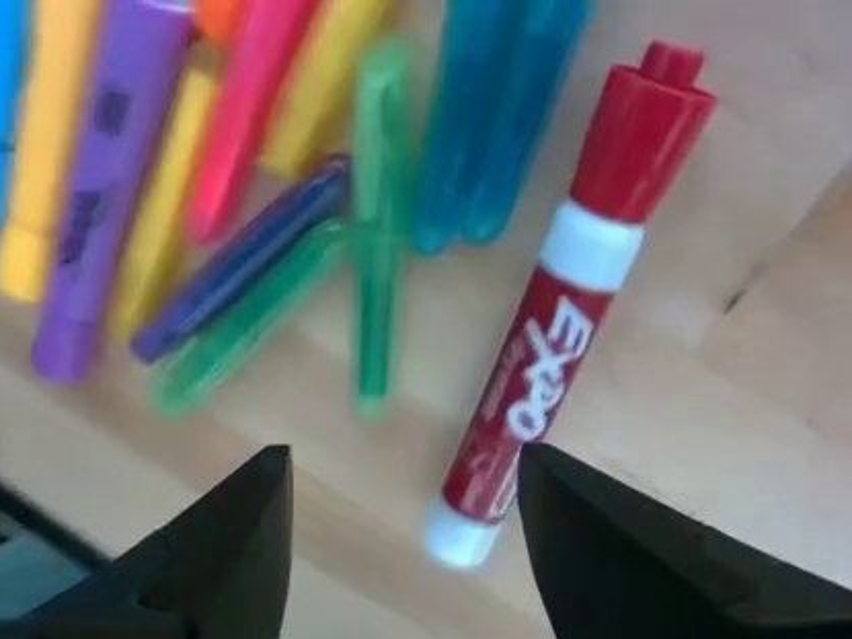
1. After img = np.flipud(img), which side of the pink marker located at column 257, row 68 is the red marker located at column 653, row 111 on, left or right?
Right
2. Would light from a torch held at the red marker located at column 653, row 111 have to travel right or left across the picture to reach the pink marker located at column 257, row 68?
Left
